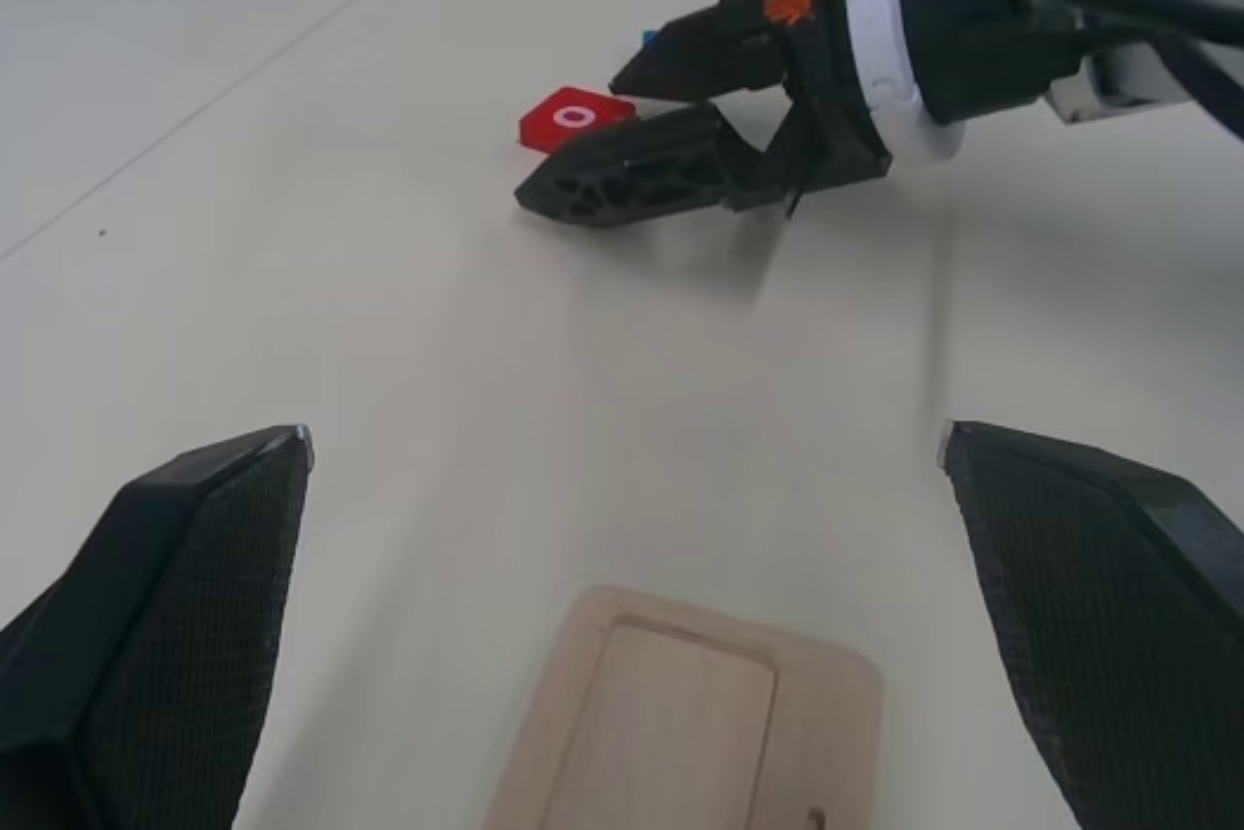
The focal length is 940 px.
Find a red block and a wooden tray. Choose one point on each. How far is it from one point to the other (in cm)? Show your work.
Red block: at (571, 112), depth ≈ 33.8 cm
Wooden tray: at (687, 781), depth ≈ 18.1 cm
Gap across the image ≈ 17.5 cm
Depth gap = 33.8 − 18.1 = 15.7 cm
Straight-line distance = √(gap across the image² + depth gap²) = √(17.5² + 15.7²) = 23.5 cm
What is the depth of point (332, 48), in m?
0.438
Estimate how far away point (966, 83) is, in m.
0.236
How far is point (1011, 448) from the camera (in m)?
0.092
